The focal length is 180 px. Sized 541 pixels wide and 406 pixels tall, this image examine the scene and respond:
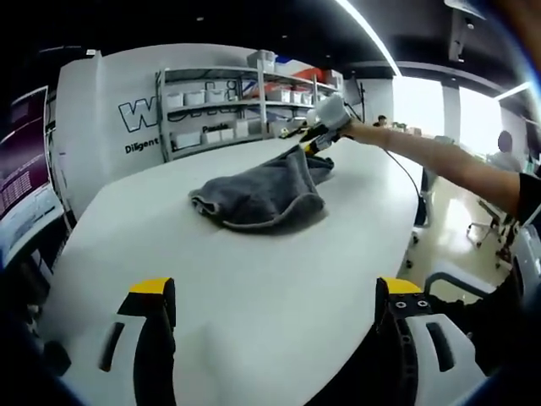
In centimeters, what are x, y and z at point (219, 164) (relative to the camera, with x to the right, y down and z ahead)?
(-22.4, -15.4, 69.4)

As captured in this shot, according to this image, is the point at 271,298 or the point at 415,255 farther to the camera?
the point at 415,255

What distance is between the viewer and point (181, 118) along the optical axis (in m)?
2.281

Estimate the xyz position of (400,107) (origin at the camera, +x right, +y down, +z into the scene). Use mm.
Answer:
(4071, -3061, 4127)

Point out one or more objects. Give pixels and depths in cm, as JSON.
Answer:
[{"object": "crumpled grey terry towel", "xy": [260, 190], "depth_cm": 32.0}, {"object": "large table", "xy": [254, 278], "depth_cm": 17.4}]

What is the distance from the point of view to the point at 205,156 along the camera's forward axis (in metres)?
0.947

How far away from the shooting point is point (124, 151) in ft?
5.886

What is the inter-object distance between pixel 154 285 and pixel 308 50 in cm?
466.3

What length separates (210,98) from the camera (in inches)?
83.34

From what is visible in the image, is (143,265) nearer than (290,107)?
Yes

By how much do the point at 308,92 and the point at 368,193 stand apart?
14.700ft

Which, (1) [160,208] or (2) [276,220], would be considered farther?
(1) [160,208]

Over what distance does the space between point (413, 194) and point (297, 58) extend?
4.740 metres

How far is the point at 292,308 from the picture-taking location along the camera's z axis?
5.46 inches

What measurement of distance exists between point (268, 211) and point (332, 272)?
13.0cm

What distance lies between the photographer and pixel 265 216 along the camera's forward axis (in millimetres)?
260

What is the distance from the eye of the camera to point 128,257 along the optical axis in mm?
194

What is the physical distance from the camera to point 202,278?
17.3 cm
